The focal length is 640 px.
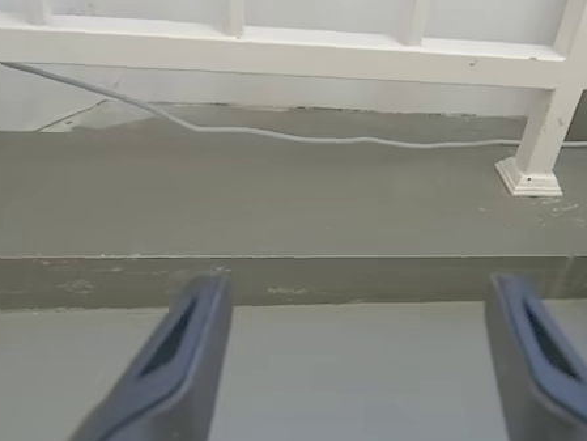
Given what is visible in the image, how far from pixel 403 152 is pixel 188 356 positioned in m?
0.831

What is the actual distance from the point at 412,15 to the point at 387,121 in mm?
285

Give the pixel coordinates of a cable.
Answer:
(368, 140)

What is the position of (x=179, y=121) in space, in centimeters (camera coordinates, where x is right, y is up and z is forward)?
(-15.7, 13.8, 90.5)

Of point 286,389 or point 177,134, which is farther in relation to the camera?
point 177,134

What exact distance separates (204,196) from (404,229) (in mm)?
244

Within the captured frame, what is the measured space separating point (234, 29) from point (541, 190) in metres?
0.453

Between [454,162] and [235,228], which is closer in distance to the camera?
[235,228]

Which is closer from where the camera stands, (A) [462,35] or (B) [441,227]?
(B) [441,227]

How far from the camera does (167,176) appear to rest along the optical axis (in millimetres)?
805

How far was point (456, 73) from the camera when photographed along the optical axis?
2.398ft

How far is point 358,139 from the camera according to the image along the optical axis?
90.7 cm

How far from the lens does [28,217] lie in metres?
0.723

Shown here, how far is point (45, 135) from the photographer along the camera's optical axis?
0.860m

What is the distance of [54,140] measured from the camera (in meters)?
0.853

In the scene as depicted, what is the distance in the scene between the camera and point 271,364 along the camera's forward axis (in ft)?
2.209

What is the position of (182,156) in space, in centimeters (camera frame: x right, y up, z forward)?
(-14.4, 8.3, 84.6)

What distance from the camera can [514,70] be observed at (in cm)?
73.3
